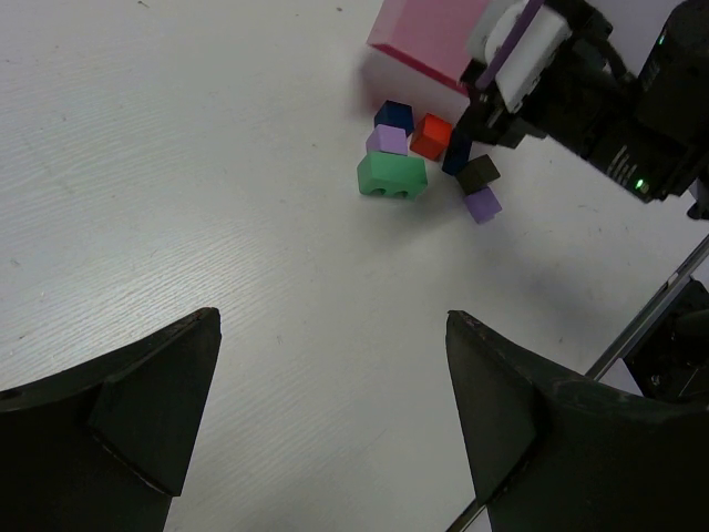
**How far into the scene is the purple cube at pixel (388,139), counting from the camera? Use a full sentence.**
The distance between the lens and the purple cube at pixel (388,139) is 41.3cm.

**what length is the green block at pixel (384,174)
Use a full sentence.**
In real life, the green block at pixel (384,174) is about 6.5cm long.

**Q: distance between the green block at pixel (384,174) and the purple cube at pixel (388,139)? Use a full sentence.**
The straight-line distance between the green block at pixel (384,174) and the purple cube at pixel (388,139) is 4.0cm.

**Does the green block at pixel (384,174) measure less than 9cm from side to side? (yes/no)**
yes

**Depth of the green block at pixel (384,174) from the viewer? Use a full sentence.**
The range from the camera to the green block at pixel (384,174) is 39.8cm.

